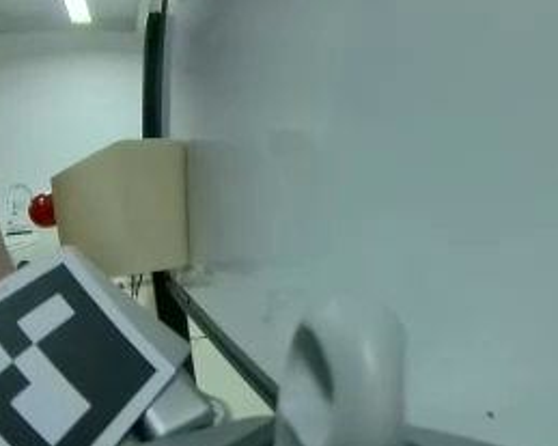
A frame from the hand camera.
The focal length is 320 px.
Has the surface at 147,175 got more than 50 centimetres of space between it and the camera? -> nope
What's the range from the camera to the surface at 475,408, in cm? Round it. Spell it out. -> six centimetres
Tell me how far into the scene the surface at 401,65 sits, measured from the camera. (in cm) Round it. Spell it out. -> eight centimetres
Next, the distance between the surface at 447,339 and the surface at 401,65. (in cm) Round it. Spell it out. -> seven centimetres
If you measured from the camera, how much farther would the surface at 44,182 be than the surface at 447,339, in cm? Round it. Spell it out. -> three hundred fifteen centimetres
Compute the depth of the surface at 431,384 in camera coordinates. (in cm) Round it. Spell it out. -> seven centimetres
